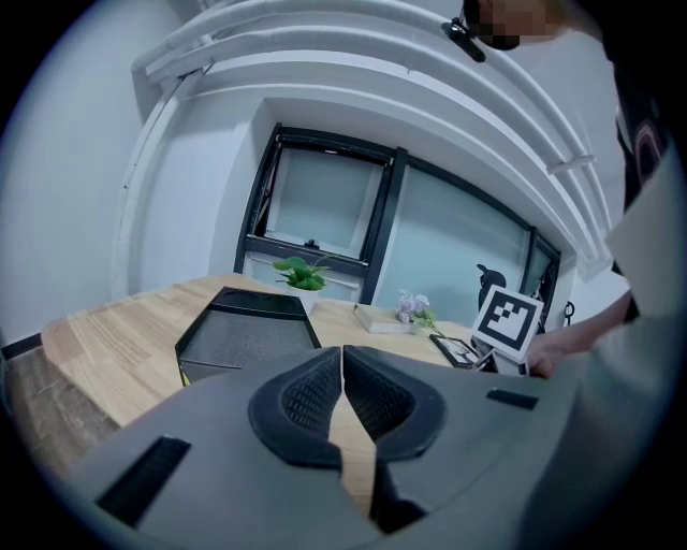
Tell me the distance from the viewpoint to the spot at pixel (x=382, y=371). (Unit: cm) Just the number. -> 7
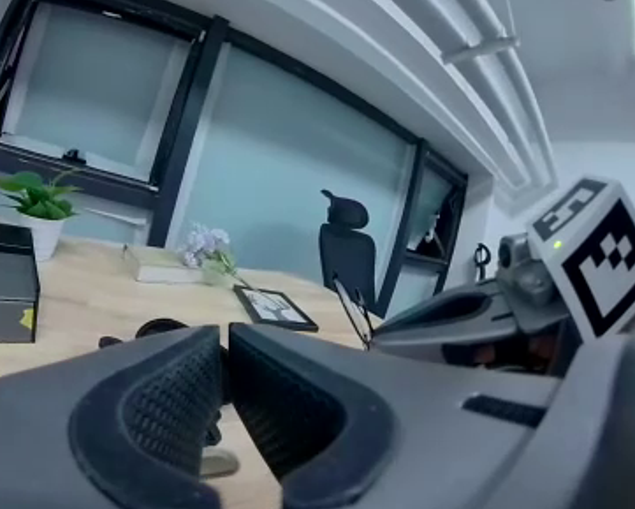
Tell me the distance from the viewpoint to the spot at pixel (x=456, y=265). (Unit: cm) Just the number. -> 270
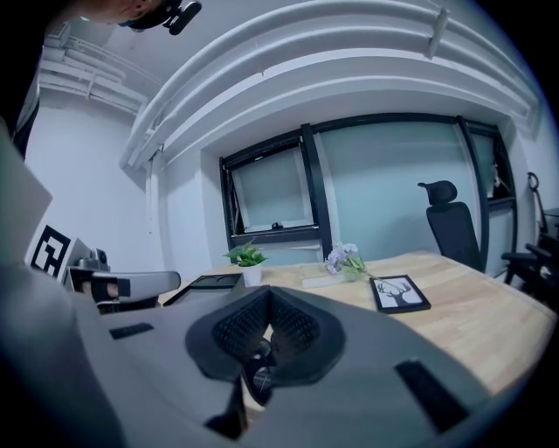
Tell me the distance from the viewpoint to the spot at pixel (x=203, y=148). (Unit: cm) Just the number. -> 105
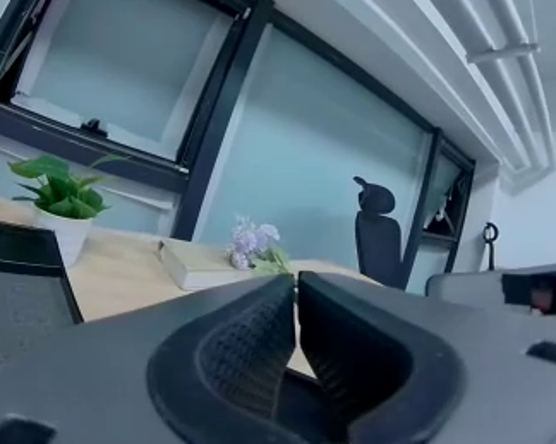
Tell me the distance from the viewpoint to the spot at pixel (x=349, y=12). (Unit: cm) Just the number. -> 84
